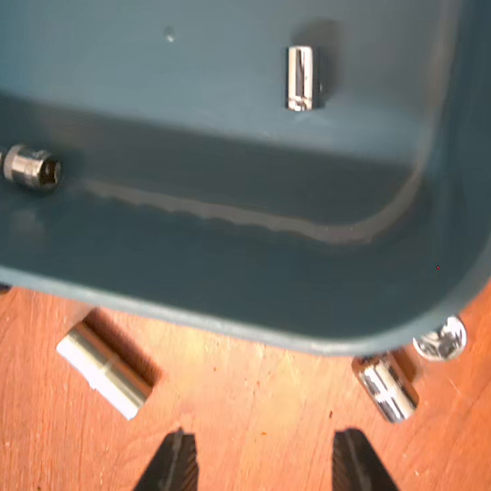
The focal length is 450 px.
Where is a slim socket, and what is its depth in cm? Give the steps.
Pixel: (80, 347)
Opposite edges: (66, 334), (141, 406)
Span in the image = sqrt((141 - 66)^2 + (406 - 334)^2) = 104 px
Real span: about 4.6 cm
Distance from the camera = focal length * real span / span in the image = 450 * 4.6 / 104 = 19.9 cm
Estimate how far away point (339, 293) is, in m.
0.149
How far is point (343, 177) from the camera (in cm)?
18.1
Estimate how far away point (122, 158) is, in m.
0.196
